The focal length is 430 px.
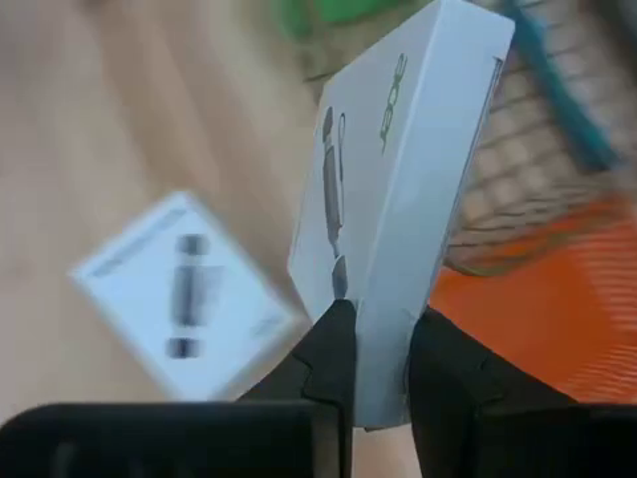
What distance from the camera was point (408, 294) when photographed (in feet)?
0.29

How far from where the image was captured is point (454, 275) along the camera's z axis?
0.30 m

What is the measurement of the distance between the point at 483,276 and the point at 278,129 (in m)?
0.18

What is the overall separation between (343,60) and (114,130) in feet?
0.58

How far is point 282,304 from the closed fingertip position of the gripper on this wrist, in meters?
0.17

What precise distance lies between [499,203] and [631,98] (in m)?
0.16

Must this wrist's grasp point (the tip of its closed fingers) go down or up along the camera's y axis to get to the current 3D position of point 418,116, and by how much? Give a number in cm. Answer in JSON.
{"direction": "up", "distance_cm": 4.2}

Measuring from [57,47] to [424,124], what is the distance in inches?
13.47

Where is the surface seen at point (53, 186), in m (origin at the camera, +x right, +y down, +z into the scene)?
(-0.178, -0.035, 0.296)

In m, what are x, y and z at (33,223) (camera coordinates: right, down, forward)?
(-0.187, -0.010, 0.288)

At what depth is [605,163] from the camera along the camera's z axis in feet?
1.09

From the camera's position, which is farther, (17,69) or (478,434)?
(17,69)

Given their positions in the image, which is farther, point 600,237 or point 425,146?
point 600,237

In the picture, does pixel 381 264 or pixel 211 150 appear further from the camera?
pixel 211 150

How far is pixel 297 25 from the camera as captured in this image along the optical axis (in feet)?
1.10

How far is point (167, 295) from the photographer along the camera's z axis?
10.59 inches

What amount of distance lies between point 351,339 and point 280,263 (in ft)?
0.71

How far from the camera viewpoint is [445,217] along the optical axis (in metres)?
0.09

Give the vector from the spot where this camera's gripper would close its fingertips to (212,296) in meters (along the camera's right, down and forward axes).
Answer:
(-0.080, 0.017, 0.161)

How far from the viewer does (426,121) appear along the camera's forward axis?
8.1 centimetres

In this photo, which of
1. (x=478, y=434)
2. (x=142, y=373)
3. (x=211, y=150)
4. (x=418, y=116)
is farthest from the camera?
(x=211, y=150)

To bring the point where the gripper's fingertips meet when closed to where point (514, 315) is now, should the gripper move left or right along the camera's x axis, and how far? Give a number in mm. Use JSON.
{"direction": "right", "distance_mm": 122}

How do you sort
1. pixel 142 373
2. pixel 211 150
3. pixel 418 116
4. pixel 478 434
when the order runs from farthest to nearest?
pixel 211 150, pixel 142 373, pixel 418 116, pixel 478 434

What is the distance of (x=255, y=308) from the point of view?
270 millimetres

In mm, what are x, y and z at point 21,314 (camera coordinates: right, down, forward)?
(-185, 47, 274)

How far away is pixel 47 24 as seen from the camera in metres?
0.33

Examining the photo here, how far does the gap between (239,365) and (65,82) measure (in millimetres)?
238
